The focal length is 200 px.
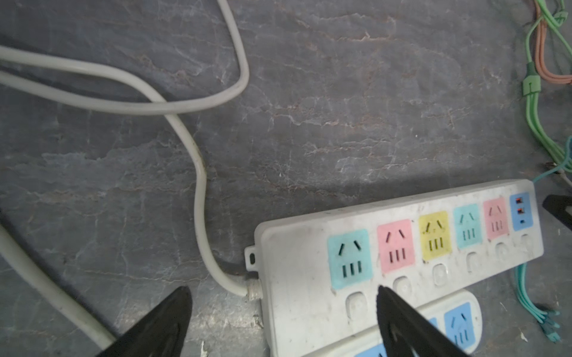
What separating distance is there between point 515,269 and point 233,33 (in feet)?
1.281

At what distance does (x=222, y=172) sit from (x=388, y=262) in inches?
5.50

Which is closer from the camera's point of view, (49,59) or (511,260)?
(49,59)

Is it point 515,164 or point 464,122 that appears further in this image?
point 515,164

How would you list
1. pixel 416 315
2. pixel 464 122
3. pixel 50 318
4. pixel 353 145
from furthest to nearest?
pixel 464 122, pixel 353 145, pixel 50 318, pixel 416 315

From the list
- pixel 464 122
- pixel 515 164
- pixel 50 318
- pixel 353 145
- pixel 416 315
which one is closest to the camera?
pixel 416 315

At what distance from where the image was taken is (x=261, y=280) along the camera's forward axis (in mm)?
133

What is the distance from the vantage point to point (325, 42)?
180 mm

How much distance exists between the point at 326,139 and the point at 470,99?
204mm

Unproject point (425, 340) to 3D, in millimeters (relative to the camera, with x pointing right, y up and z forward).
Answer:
(45, -47, 63)

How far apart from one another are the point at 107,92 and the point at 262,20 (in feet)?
0.405

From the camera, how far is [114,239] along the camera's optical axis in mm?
125

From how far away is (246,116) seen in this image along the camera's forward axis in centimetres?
15.4

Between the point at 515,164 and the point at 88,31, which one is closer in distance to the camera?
the point at 88,31

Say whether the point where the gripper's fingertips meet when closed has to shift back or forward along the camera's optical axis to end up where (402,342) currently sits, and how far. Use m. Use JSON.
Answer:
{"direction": "back", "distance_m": 0.018}

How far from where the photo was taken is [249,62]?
0.517 ft

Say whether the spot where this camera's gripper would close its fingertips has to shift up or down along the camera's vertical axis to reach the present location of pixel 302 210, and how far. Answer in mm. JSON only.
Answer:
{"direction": "up", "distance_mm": 29}

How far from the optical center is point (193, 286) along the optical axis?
13.7cm

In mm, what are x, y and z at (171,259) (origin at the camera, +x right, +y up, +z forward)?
(-75, -49, 133)

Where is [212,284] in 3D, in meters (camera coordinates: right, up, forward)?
(-0.050, -0.068, 0.141)

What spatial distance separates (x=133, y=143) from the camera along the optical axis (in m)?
0.131

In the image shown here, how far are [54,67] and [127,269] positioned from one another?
12.2 cm

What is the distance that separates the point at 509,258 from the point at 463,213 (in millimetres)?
75

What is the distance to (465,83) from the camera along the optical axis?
0.237 m

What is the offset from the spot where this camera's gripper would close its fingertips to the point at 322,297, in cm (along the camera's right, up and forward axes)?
(2.6, -2.2, 3.9)

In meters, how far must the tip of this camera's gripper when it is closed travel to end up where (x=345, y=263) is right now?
0.064

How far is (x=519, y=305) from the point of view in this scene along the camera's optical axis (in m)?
0.242
